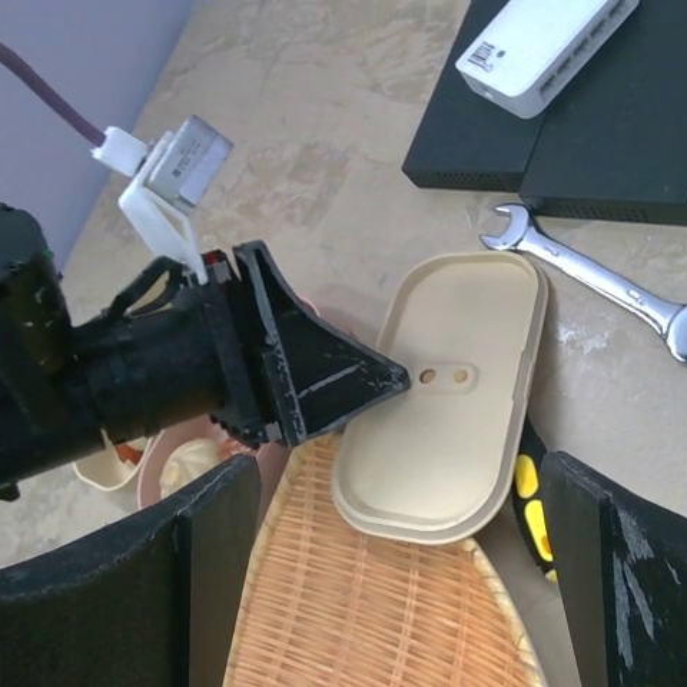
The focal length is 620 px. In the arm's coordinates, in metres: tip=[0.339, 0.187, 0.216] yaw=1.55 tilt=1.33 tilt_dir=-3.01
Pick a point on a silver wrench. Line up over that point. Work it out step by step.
Silver wrench: pixel (676, 318)
Going straight down, the gripper lands at: (622, 566)
Gap right in the picture ≈ 0.050 m
Gap up in the picture ≈ 0.118 m
Picture right, in the arm's axes = (cos(yaw), sin(yaw)) = (cos(1.55), sin(1.55)) = (0.021, 1.000)
Picture up, in the arm's axes = (-sin(yaw), cos(yaw)) = (-1.000, 0.021)
Move = gap right × picture right + gap up × picture up = 0.050 × (0.021, 1.000) + 0.118 × (-1.000, 0.021) = (-0.117, 0.052) m
New position = tip + move = (0.339, 0.187) + (-0.117, 0.052) = (0.222, 0.239) m
Distance to move = √((-0.117)² + 0.052²) = 0.128 m
Lined up already (within 0.02 m)? 0.128 ≥ 0.02, so no
